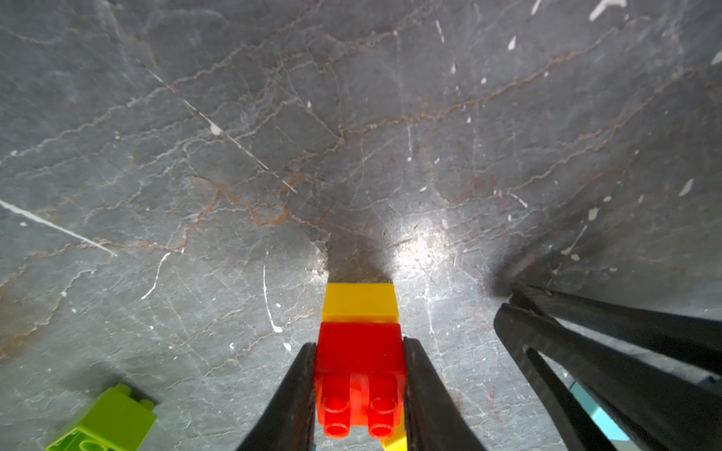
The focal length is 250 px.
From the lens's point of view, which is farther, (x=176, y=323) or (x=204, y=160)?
(x=176, y=323)

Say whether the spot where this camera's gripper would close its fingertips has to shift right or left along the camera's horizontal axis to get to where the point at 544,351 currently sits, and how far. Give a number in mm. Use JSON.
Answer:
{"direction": "right", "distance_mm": 66}

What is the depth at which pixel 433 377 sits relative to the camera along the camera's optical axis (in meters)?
0.073

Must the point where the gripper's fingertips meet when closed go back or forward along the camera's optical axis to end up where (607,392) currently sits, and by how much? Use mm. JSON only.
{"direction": "back", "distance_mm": 23}

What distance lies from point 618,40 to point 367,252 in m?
0.111

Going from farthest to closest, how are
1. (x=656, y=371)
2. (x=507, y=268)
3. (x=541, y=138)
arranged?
(x=507, y=268)
(x=541, y=138)
(x=656, y=371)

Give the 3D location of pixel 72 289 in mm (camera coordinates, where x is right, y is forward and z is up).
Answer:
(-137, 120, -33)

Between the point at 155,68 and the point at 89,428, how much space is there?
0.167m

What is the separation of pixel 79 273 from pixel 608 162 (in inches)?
9.10

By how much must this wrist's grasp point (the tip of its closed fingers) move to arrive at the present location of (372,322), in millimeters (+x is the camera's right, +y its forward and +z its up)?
(4, 1, 12)

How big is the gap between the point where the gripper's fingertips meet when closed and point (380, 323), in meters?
0.014

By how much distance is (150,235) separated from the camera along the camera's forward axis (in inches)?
4.29

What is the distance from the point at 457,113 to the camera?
9.1 cm

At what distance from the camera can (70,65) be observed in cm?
8.4

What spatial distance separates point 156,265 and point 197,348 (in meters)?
0.050

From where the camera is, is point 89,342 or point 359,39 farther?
point 89,342

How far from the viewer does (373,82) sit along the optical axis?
8.7 cm

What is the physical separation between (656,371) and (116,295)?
0.202 m

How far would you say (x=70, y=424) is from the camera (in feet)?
0.428

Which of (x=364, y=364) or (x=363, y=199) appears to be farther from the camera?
(x=363, y=199)

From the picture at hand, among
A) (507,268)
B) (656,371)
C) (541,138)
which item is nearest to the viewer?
(656,371)

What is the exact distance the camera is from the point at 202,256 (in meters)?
0.113

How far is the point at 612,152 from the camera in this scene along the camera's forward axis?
0.096 m

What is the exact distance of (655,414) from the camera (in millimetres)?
61

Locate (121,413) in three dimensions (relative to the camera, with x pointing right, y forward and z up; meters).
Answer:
(-0.131, 0.138, -0.101)

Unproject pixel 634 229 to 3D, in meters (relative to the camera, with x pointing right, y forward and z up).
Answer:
(0.119, 0.109, -0.006)

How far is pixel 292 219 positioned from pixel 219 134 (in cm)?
4.0
